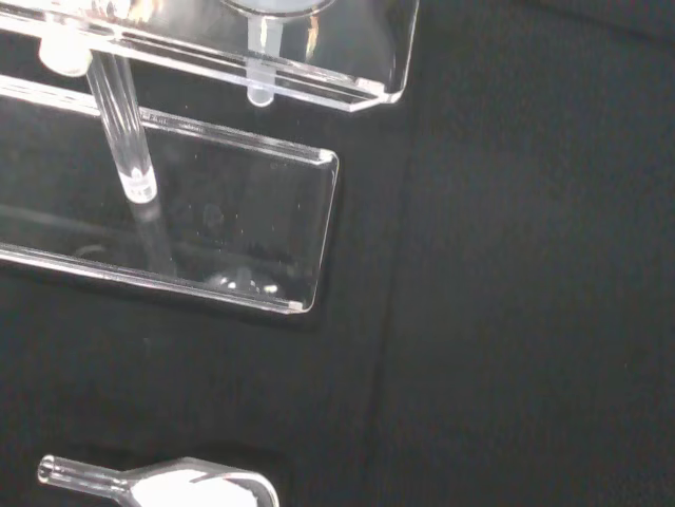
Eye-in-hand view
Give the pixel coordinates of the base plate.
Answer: (247, 226)
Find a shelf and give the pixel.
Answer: (354, 66)
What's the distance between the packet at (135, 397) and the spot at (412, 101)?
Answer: no packet visible
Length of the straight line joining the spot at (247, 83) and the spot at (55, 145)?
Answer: about 21.2 centimeters
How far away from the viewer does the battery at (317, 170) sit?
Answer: not in the image
